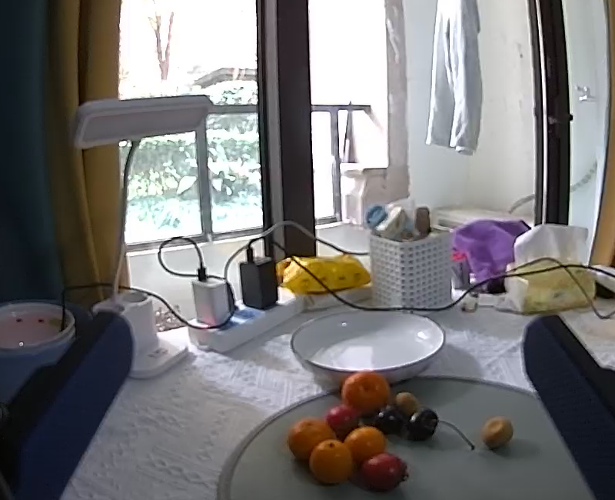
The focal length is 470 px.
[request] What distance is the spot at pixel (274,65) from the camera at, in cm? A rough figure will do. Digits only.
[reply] 71
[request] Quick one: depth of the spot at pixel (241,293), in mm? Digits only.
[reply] 724
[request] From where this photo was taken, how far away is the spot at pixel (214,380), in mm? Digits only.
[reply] 516
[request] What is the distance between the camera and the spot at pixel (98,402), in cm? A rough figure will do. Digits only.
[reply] 10
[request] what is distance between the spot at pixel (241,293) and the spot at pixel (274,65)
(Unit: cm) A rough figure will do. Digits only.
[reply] 36
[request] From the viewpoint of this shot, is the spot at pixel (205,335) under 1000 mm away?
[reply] yes
